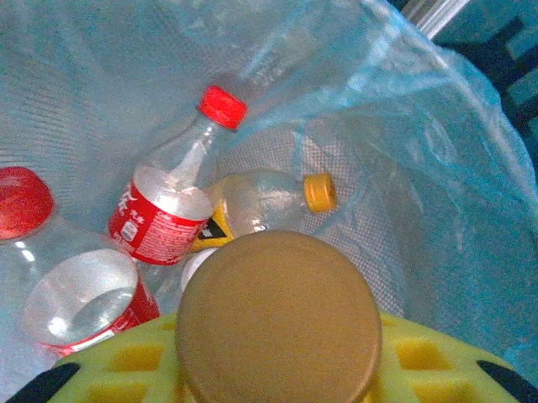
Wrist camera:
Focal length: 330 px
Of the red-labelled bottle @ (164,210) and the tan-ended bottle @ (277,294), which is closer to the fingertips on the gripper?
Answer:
The tan-ended bottle.
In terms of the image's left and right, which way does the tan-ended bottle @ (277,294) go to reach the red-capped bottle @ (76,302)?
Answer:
Left.
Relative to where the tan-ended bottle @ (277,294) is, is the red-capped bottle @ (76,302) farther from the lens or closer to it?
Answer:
Farther.
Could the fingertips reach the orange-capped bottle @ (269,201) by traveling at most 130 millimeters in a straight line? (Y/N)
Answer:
N.
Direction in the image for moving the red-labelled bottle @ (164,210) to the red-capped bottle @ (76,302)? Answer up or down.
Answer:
Down.
